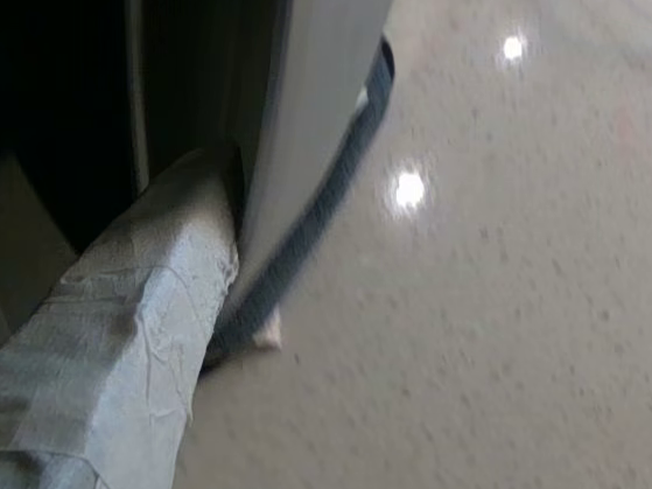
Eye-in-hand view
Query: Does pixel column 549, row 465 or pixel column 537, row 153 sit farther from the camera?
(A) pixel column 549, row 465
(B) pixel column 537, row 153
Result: (B)
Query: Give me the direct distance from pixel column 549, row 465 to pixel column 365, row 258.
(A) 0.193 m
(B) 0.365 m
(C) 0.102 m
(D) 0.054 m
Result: (C)
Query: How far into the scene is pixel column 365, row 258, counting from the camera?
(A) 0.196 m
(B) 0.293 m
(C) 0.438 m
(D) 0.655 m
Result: (B)
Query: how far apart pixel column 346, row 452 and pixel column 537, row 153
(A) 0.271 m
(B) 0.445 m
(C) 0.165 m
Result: (C)
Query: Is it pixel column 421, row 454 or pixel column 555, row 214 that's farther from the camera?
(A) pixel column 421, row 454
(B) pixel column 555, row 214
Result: (B)
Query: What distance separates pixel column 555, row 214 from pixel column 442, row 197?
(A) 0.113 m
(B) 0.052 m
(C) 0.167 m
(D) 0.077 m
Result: (B)
